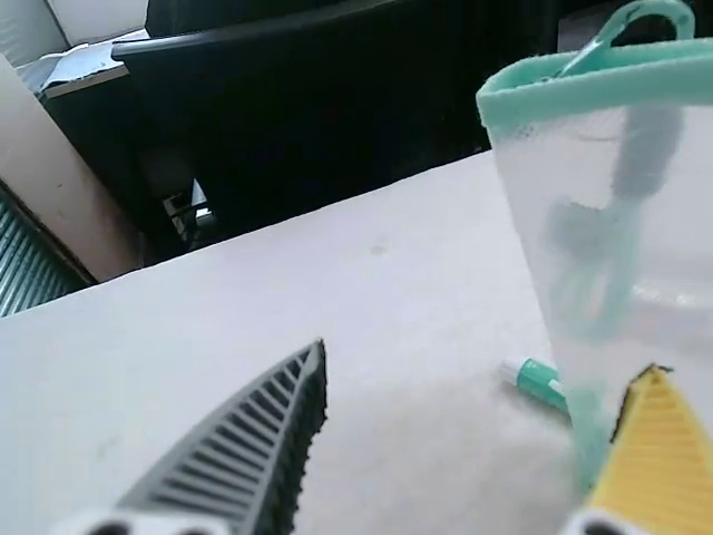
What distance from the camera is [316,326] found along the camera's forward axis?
1.256 ft

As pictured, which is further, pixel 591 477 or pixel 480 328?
pixel 480 328

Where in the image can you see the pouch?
[602,244]

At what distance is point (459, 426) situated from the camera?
29.8cm

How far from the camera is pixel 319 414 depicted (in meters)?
0.12

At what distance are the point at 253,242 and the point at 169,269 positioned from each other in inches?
3.43

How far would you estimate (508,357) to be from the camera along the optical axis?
1.075 feet

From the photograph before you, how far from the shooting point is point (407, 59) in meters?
0.62

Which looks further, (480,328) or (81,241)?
(81,241)

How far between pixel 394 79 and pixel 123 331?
435mm

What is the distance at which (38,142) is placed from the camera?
1079 millimetres

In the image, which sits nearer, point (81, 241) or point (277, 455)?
point (277, 455)

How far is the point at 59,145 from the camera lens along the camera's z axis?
3.827 ft

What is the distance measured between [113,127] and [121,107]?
0.06 meters

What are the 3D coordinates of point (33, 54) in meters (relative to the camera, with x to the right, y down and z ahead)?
(-0.885, -0.589, 1.385)

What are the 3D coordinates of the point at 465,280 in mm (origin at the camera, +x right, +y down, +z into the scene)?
(86, 10, 394)

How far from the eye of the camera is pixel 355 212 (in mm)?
492

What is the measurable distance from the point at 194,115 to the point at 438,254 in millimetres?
358
